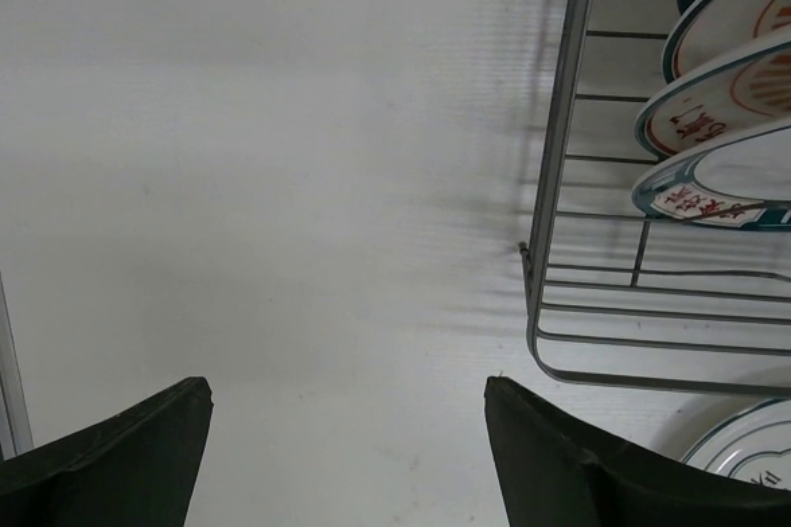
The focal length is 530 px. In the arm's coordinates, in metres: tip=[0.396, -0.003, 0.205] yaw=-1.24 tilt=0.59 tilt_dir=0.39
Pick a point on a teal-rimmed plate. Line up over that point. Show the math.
Teal-rimmed plate: pixel (747, 449)
Where the gripper would land: (367, 266)
Error right in the picture ≈ 0.261 m
Error up in the picture ≈ -0.127 m
Picture right, in the arm's axes = (cos(yaw), sin(yaw)) = (cos(-1.24), sin(-1.24)) = (0.325, -0.946)
Picture up, in the arm's axes = (-sin(yaw), cos(yaw)) = (0.946, 0.325)
Move = error right · picture right + error up · picture up = 0.261 · (0.325, -0.946) + (-0.127) · (0.946, 0.325) = (-0.035, -0.288) m
New position = tip + move = (0.396, -0.003) + (-0.035, -0.288) = (0.361, -0.291) m
Length of the move = √((-0.035)² + (-0.288)²) = 0.290 m
Already lined up (within 0.02 m)? 0.290 ≥ 0.02, so no
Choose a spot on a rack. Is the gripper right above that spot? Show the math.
Rack: pixel (651, 272)
Where the gripper would land: (367, 266)
Error right in the picture ≈ 0.176 m
Error up in the picture ≈ -0.003 m
Picture right, in the arm's axes = (cos(yaw), sin(yaw)) = (cos(-1.24), sin(-1.24)) = (0.325, -0.946)
Picture up, in the arm's axes = (-sin(yaw), cos(yaw)) = (0.946, 0.325)
Move = error right · picture right + error up · picture up = 0.176 · (0.325, -0.946) + (-0.003) · (0.946, 0.325) = (0.054, -0.167) m
New position = tip + move = (0.396, -0.003) + (0.054, -0.167) = (0.450, -0.170) m
Length of the move = √(0.054² + (-0.167)²) = 0.176 m
Lined up (within 0.02 m)? 0.176 ≥ 0.02, so no
